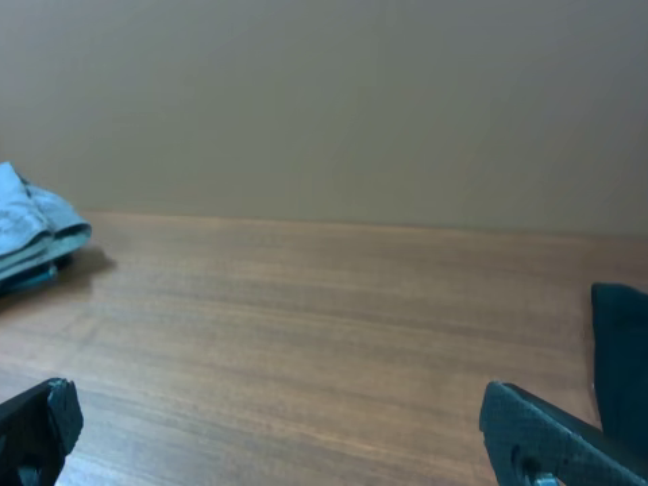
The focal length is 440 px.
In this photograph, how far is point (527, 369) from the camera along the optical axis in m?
0.368

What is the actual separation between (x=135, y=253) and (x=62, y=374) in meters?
0.252

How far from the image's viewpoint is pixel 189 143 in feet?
2.158

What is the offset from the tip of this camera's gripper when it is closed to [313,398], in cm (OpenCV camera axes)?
(0.1, 8.8, 25.0)

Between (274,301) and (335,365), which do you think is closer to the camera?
(335,365)

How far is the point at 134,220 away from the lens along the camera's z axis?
714 millimetres

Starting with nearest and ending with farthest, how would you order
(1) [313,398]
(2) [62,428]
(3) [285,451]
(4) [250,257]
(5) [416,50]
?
(2) [62,428]
(3) [285,451]
(1) [313,398]
(5) [416,50]
(4) [250,257]

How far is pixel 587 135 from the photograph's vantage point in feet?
1.704

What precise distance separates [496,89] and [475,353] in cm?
30.8

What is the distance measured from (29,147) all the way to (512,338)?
83.0cm

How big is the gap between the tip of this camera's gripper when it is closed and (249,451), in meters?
0.239

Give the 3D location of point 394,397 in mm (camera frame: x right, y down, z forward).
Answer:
(54, 119, 344)

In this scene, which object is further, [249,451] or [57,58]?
[57,58]

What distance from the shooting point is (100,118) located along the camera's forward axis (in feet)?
2.228

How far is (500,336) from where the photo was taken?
1.332 ft

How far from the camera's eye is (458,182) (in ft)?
1.912

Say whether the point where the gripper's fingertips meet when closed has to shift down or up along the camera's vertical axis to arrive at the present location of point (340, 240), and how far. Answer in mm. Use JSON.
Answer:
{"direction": "up", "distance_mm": 37}

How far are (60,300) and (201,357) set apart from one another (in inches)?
9.05

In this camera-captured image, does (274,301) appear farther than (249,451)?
Yes

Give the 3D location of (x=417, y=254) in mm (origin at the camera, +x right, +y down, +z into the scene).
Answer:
(114, 14, 554)

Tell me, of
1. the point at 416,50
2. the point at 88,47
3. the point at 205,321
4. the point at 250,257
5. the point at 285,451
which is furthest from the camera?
the point at 88,47

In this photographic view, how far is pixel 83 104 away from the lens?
67.5cm

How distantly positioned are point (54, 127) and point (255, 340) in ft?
1.903

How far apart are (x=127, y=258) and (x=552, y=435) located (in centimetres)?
59.8

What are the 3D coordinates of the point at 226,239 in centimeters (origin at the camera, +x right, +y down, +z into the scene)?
(-14.2, -0.5, 62.4)

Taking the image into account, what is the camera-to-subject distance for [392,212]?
0.625 m

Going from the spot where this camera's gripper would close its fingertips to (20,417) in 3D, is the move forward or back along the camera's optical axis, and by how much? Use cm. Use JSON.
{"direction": "back", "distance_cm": 2.4}
